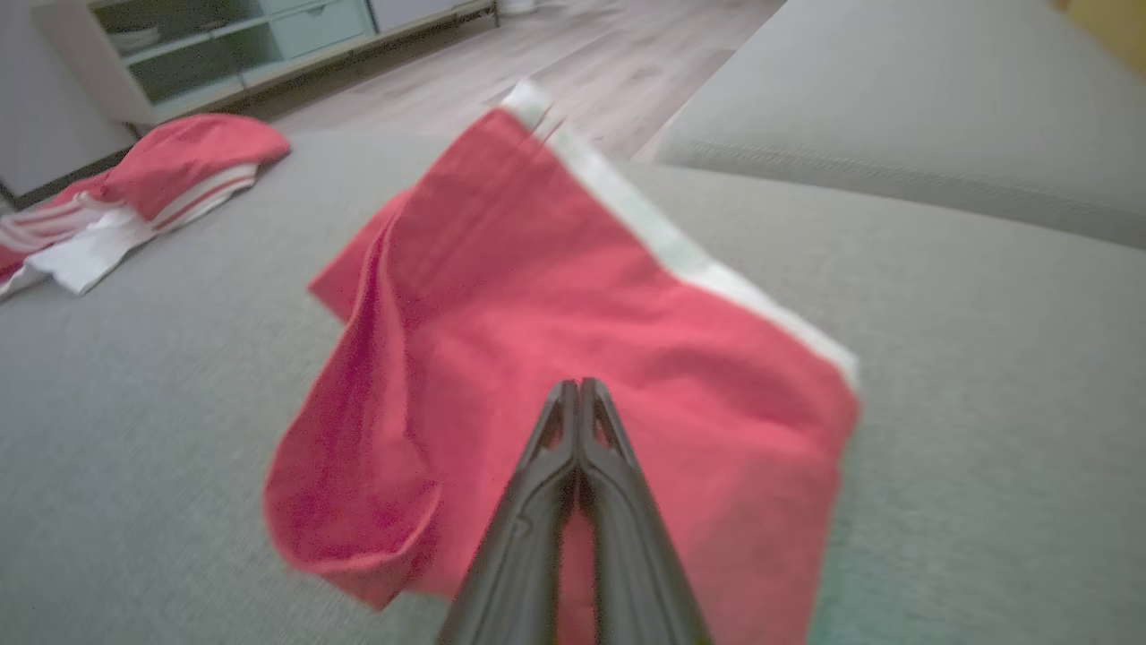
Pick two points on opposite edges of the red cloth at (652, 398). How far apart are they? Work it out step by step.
Actual size ≈ 14.7 cm
Endpoints: (345, 330), (845, 442)
Size in the image = √((845 − 345)² + (442 − 330)²) = 512 px
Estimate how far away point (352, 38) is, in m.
1.867
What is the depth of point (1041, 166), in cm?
36.3
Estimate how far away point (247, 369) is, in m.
0.218
